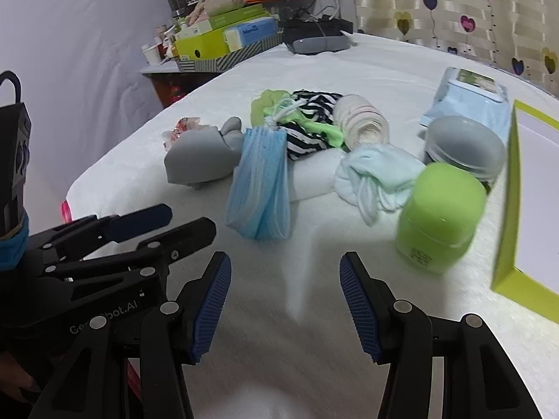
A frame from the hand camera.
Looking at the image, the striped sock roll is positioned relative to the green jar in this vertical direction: up.
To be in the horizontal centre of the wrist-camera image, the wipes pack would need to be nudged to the left.
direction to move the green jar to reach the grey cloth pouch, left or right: left
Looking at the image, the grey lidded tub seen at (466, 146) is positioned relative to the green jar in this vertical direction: up.
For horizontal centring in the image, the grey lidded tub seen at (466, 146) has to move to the left.
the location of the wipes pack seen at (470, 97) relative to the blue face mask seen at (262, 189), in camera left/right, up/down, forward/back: 19.3 centimetres right, 9.0 centimetres up and 0.6 centimetres forward
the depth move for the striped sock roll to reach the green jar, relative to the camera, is closer
